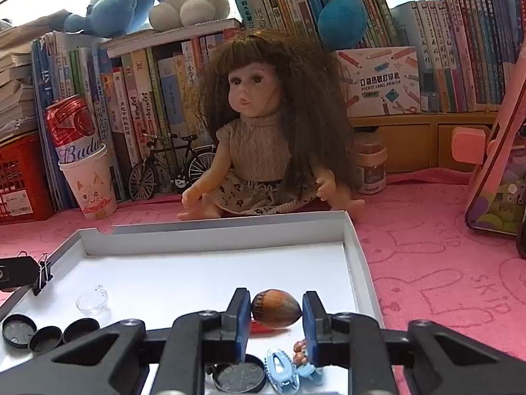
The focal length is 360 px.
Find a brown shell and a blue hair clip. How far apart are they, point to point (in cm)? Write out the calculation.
Brown shell: pixel (276, 309), depth ≈ 14.0 cm
Blue hair clip: pixel (282, 369), depth ≈ 20.0 cm
Offset in the image plane ≈ 5.6 cm
Depth offset = 20.0 - 14.0 = 6.0 cm
Total distance = √(offset in the image plane² + depth offset²) = √(5.6² + 6.0²) = 8.2 cm
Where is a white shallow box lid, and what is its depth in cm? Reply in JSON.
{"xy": [356, 243], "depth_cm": 28.5}
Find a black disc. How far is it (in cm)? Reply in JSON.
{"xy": [239, 375], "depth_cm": 20.7}
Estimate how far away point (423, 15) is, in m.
0.420
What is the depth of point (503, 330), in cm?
20.9
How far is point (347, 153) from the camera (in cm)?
41.6
